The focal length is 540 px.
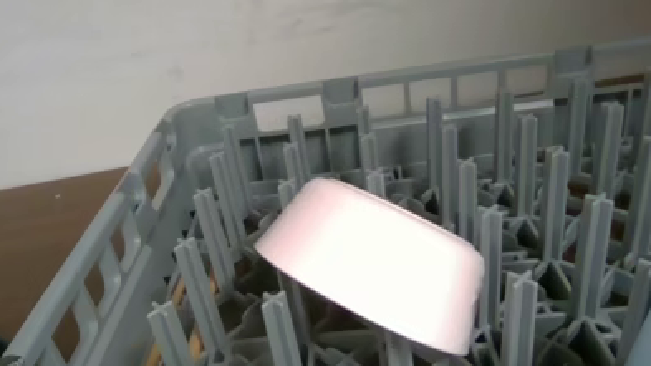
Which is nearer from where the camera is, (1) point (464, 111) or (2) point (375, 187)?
(2) point (375, 187)

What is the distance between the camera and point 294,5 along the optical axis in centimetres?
57.1

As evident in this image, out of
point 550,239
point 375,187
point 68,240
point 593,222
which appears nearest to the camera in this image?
point 593,222

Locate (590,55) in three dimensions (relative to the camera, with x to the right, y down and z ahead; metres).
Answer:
(0.214, -0.103, 0.452)

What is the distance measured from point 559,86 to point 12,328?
1.568 ft

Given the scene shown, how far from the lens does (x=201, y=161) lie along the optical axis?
1.570ft

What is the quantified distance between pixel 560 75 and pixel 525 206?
0.399 feet

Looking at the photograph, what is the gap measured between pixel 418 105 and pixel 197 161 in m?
0.209

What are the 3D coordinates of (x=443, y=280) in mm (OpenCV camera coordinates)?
(52, 44, 246)

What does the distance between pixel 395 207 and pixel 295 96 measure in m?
0.246

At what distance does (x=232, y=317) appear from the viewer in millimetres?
349

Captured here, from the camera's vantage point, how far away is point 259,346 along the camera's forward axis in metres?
0.320

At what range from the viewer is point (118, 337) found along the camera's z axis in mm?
293

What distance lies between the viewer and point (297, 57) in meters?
0.595

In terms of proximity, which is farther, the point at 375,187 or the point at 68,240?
the point at 68,240

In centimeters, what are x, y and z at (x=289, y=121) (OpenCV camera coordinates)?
(-3.2, -5.2, 46.1)

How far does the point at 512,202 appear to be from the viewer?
42.9cm

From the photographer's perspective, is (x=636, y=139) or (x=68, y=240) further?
(x=68, y=240)

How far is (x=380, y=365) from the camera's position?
30.1cm

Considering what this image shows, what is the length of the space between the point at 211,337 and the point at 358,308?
0.124m

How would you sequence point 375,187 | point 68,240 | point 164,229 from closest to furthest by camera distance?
point 164,229
point 375,187
point 68,240

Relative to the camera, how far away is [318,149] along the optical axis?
0.492 meters

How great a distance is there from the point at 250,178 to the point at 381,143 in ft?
0.402
